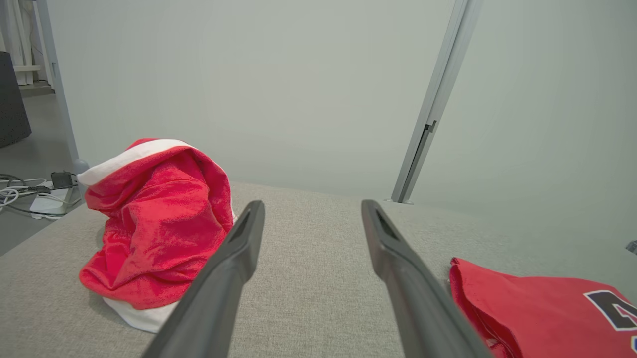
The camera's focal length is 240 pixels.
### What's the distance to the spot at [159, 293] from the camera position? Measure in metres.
Roughly 0.189 m.

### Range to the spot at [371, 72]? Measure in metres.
Maybe 0.627 m.

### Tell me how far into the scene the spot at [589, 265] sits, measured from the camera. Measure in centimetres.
The spot at [589, 265] sits about 38.6 cm away.

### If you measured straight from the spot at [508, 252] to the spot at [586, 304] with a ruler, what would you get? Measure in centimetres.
It's about 13.4 cm.

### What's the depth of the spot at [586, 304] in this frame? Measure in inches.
Somewhere near 9.4 in.

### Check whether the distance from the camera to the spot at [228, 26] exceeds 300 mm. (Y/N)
Y.

